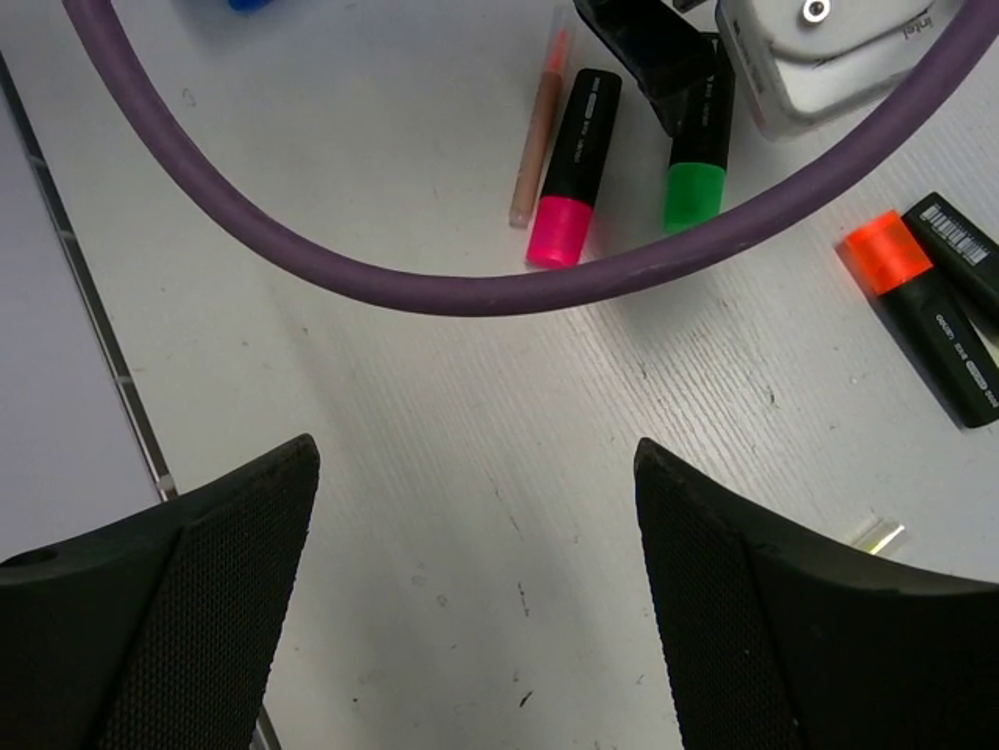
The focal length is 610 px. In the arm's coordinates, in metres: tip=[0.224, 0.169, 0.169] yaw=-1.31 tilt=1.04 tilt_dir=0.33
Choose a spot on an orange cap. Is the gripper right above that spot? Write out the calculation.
Orange cap: at (890, 258)
Going straight down, the gripper lands at: (524, 464)
Gap right in the image ~ 0.170 m
Gap up in the image ~ 0.093 m
Image right, in the arm's axes = (cos(yaw), sin(yaw)) = (cos(-1.31), sin(-1.31)) = (0.258, -0.966)
Image up, in the arm's axes = (-sin(yaw), cos(yaw)) = (0.966, 0.258)
Move = gap right * image right + gap up * image up = 0.170 * (0.258, -0.966) + 0.093 * (0.966, 0.258) = (0.134, -0.140) m
Goal = tip + move = (0.224, 0.169) + (0.134, -0.140) = (0.358, 0.029) m
Distance to move = sqrt(0.134**2 + (-0.140)**2) = 0.194 m
Lined up (within 0.02 m)? 0.194 >= 0.02, so no
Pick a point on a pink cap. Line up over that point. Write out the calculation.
Pink cap: at (559, 225)
Going straight down, the gripper lands at: (524, 464)
Gap right in the image ~ 0.019 m
Gap up in the image ~ 0.114 m
Image right, in the arm's axes = (cos(yaw), sin(yaw)) = (cos(-1.31), sin(-1.31)) = (0.258, -0.966)
Image up, in the arm's axes = (-sin(yaw), cos(yaw)) = (0.966, 0.258)
Move = gap right * image right + gap up * image up = 0.019 * (0.258, -0.966) + 0.114 * (0.966, 0.258) = (0.115, 0.011) m
Goal = tip + move = (0.224, 0.169) + (0.115, 0.011) = (0.339, 0.180) m
Distance to move = sqrt(0.115**2 + 0.011**2) = 0.116 m
Already lined up (within 0.02 m)? 0.116 >= 0.02, so no
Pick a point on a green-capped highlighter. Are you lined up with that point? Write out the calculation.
Green-capped highlighter: at (698, 160)
Going straight down, the gripper lands at: (524, 464)
Gap right in the image ~ 0.086 m
Gap up in the image ~ 0.145 m
Image right, in the arm's axes = (cos(yaw), sin(yaw)) = (cos(-1.31), sin(-1.31)) = (0.258, -0.966)
Image up, in the arm's axes = (-sin(yaw), cos(yaw)) = (0.966, 0.258)
Move = gap right * image right + gap up * image up = 0.086 * (0.258, -0.966) + 0.145 * (0.966, 0.258) = (0.162, -0.046) m
Goal = tip + move = (0.224, 0.169) + (0.162, -0.046) = (0.386, 0.123) m
Distance to move = sqrt(0.162**2 + (-0.046)**2) = 0.168 m
Lined up (within 0.02 m)? 0.168 >= 0.02, so no
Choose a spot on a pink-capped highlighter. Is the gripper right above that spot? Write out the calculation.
Pink-capped highlighter: at (573, 175)
Going straight down, the gripper lands at: (524, 464)
Gap right in the image ~ 0.026 m
Gap up in the image ~ 0.140 m
Image right, in the arm's axes = (cos(yaw), sin(yaw)) = (cos(-1.31), sin(-1.31)) = (0.258, -0.966)
Image up, in the arm's axes = (-sin(yaw), cos(yaw)) = (0.966, 0.258)
Move = gap right * image right + gap up * image up = 0.026 * (0.258, -0.966) + 0.140 * (0.966, 0.258) = (0.142, 0.011) m
Goal = tip + move = (0.224, 0.169) + (0.142, 0.011) = (0.366, 0.180) m
Distance to move = sqrt(0.142**2 + 0.011**2) = 0.142 m
Lined up (within 0.02 m)? 0.142 >= 0.02, so no
